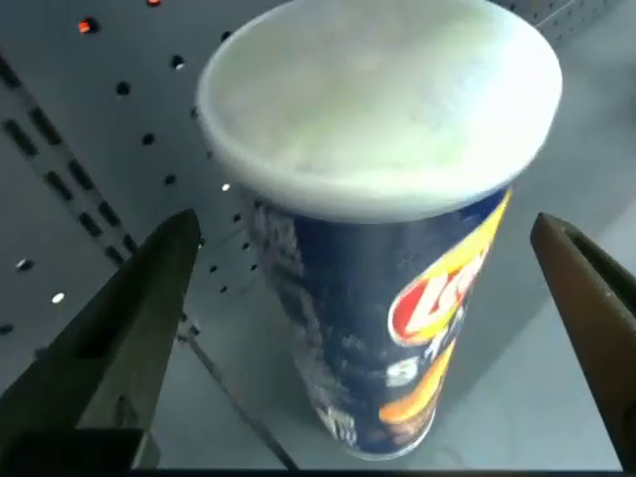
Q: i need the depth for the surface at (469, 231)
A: 0.087 meters.
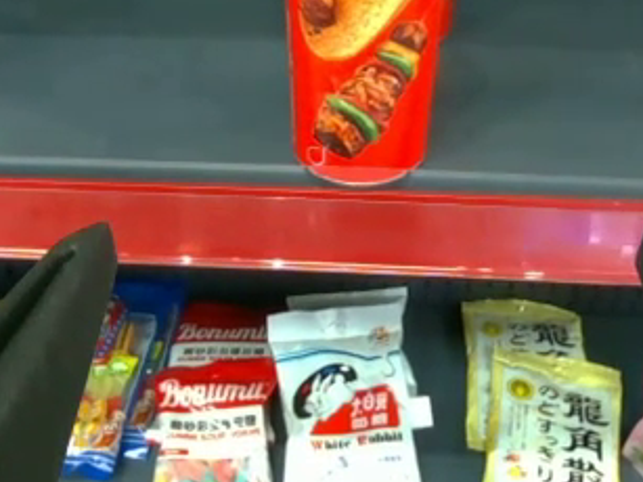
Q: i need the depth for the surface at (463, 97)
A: 0.381 meters.
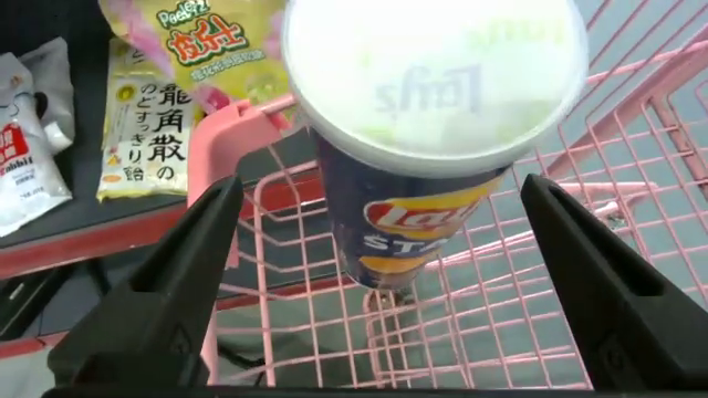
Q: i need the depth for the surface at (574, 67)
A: 0.074 meters.
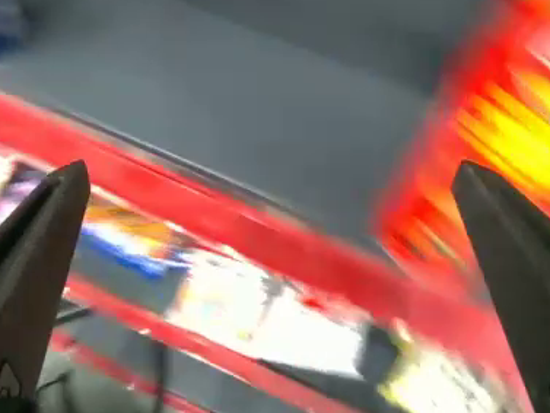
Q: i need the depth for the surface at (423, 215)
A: 0.247 meters.
